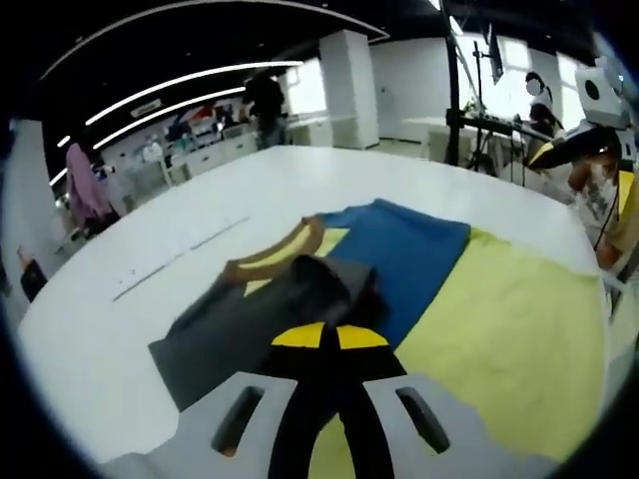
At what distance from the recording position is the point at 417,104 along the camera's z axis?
3.556 metres

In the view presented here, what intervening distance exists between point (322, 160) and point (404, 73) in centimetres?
453.8

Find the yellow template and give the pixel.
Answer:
[509, 339]

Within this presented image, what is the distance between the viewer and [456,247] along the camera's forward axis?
0.203 m

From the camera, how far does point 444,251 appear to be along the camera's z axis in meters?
0.204

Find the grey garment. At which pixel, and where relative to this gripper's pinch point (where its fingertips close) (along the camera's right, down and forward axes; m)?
[255,323], offset (-0.059, 0.025, 0.036)

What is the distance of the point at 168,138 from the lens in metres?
4.007

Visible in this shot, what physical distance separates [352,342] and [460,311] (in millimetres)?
120

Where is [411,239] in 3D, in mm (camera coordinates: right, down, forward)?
(96, 5, 232)

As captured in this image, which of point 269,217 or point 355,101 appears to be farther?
point 355,101

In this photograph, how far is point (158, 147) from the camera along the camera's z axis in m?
3.808

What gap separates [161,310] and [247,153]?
7.512 feet

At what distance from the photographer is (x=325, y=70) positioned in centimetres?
339.9

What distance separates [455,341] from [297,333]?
122 mm

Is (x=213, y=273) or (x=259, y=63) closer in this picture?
(x=213, y=273)

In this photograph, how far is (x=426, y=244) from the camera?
219 millimetres

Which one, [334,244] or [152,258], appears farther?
[152,258]

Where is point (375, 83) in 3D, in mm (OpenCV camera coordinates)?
(1083, -3461, 3858)

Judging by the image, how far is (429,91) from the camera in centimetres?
323.1
